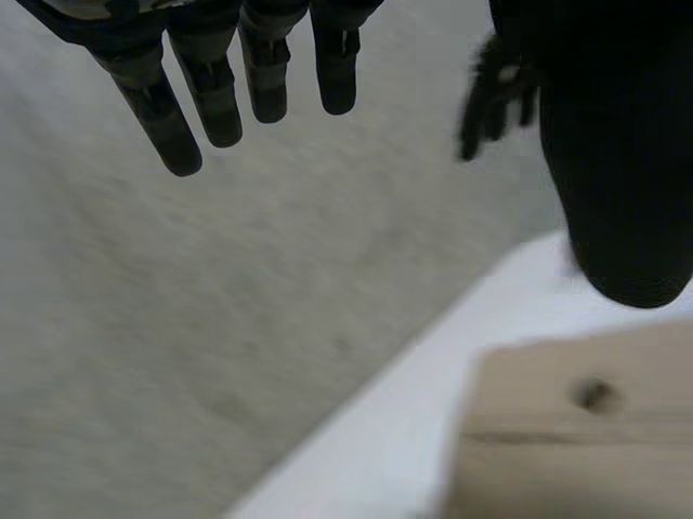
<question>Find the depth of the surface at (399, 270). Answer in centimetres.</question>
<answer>~70.9 cm.</answer>
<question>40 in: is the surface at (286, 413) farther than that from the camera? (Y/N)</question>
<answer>N.</answer>
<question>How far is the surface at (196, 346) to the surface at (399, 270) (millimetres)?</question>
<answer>~338 mm.</answer>
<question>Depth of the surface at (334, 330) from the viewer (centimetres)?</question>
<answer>~63.4 cm.</answer>
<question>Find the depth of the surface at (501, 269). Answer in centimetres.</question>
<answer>~75.8 cm.</answer>
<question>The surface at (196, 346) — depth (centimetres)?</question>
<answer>~54.3 cm.</answer>
